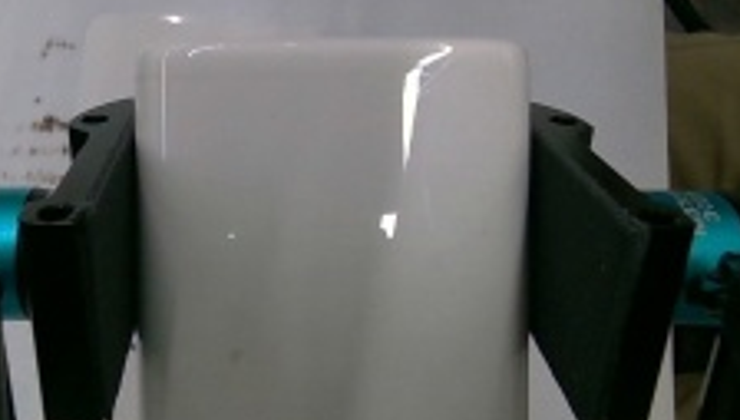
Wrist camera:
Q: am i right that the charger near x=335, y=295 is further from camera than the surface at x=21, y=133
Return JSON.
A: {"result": false}
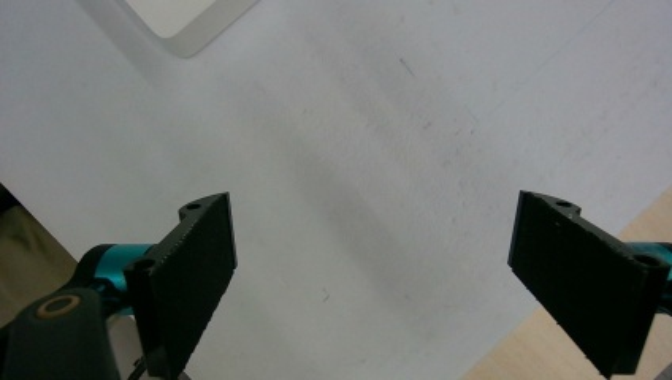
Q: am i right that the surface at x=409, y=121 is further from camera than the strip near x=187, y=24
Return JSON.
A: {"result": true}
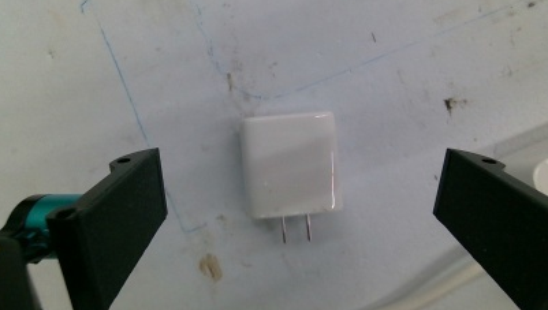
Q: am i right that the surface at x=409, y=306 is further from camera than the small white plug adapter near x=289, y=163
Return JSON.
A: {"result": true}
